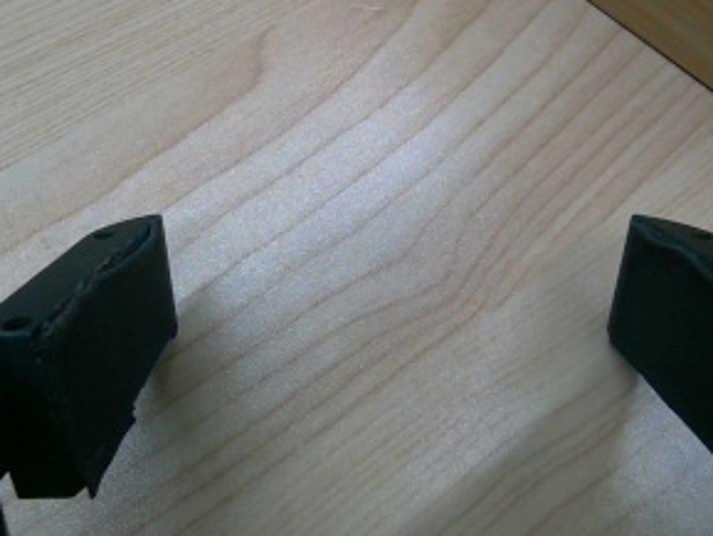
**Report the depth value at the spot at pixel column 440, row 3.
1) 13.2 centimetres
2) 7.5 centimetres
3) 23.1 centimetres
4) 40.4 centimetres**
1

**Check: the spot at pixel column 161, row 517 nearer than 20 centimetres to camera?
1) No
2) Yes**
2

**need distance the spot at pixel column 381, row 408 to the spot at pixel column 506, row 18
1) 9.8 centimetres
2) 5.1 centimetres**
1

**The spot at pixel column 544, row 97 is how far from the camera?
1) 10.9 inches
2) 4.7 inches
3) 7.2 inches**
2

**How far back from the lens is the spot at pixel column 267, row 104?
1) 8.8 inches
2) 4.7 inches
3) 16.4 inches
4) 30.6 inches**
2

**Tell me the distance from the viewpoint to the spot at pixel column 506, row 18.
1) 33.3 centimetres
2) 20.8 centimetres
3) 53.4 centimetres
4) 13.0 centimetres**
4

